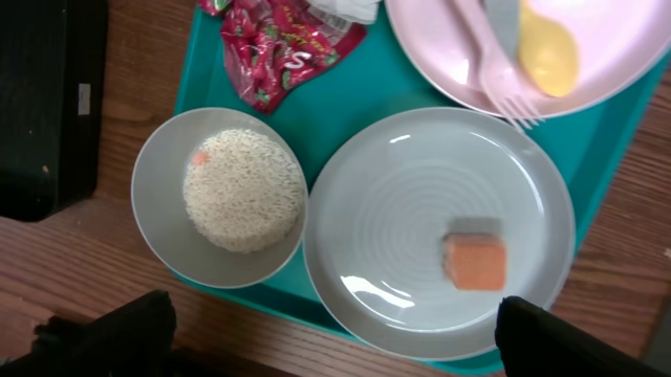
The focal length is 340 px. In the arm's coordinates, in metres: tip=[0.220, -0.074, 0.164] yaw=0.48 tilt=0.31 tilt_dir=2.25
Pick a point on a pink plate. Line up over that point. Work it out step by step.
Pink plate: pixel (621, 27)
Spot straight below the gripper: (348, 202)
Offset right in the picture ≈ 0.170 m
Offset up in the picture ≈ 0.120 m
Picture right, in the arm's axes = (cos(yaw), sin(yaw)) = (cos(0.48), sin(0.48)) = (0.887, 0.462)
Picture up, in the arm's axes = (-sin(yaw), cos(yaw)) = (-0.462, 0.887)
Move = offset right * picture right + offset up * picture up = 0.170 * (0.887, 0.462) + 0.120 * (-0.462, 0.887) = (0.095, 0.185) m
New position = tip + move = (0.220, -0.074) + (0.095, 0.185) = (0.315, 0.111) m
Length of the move = sqrt(0.095^2 + 0.185^2) = 0.208 m
Already lined up (within 0.02 m)? 0.208 >= 0.02, so no
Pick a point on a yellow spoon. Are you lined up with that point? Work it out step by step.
Yellow spoon: pixel (548, 47)
Spot straight below the gripper: (348, 202)
Offset right in the picture ≈ 0.127 m
Offset up in the picture ≈ 0.108 m
Picture right, in the arm's axes = (cos(yaw), sin(yaw)) = (cos(0.48), sin(0.48)) = (0.887, 0.462)
Picture up, in the arm's axes = (-sin(yaw), cos(yaw)) = (-0.462, 0.887)
Move = offset right * picture right + offset up * picture up = 0.127 * (0.887, 0.462) + 0.108 * (-0.462, 0.887) = (0.063, 0.154) m
New position = tip + move = (0.220, -0.074) + (0.063, 0.154) = (0.283, 0.080) m
Length of the move = sqrt(0.063^2 + 0.154^2) = 0.166 m
Lined up (within 0.02 m)? 0.166 >= 0.02, so no
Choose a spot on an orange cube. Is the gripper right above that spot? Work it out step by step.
Orange cube: pixel (474, 250)
Spot straight below the gripper: (348, 202)
Offset right in the picture ≈ 0.086 m
Offset up in the picture ≈ -0.027 m
Picture right, in the arm's axes = (cos(yaw), sin(yaw)) = (cos(0.48), sin(0.48)) = (0.887, 0.462)
Picture up, in the arm's axes = (-sin(yaw), cos(yaw)) = (-0.462, 0.887)
Move = offset right * picture right + offset up * picture up = 0.086 * (0.887, 0.462) + (-0.027) * (-0.462, 0.887) = (0.089, 0.016) m
New position = tip + move = (0.220, -0.074) + (0.089, 0.016) = (0.309, -0.058) m
Length of the move = sqrt(0.089^2 + 0.016^2) = 0.090 m
Lined up (within 0.02 m)? 0.090 >= 0.02, so no
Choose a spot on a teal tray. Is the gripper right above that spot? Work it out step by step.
Teal tray: pixel (373, 87)
Spot straight below the gripper: (348, 202)
Offset right in the picture ≈ 0.016 m
Offset up in the picture ≈ 0.084 m
Picture right, in the arm's axes = (cos(yaw), sin(yaw)) = (cos(0.48), sin(0.48)) = (0.887, 0.462)
Picture up, in the arm's axes = (-sin(yaw), cos(yaw)) = (-0.462, 0.887)
Move = offset right * picture right + offset up * picture up = 0.016 * (0.887, 0.462) + 0.084 * (-0.462, 0.887) = (-0.025, 0.082) m
New position = tip + move = (0.220, -0.074) + (-0.025, 0.082) = (0.195, 0.008) m
Length of the move = sqrt((-0.025)^2 + 0.082^2) = 0.086 m
Lined up (within 0.02 m)? 0.086 >= 0.02, so no
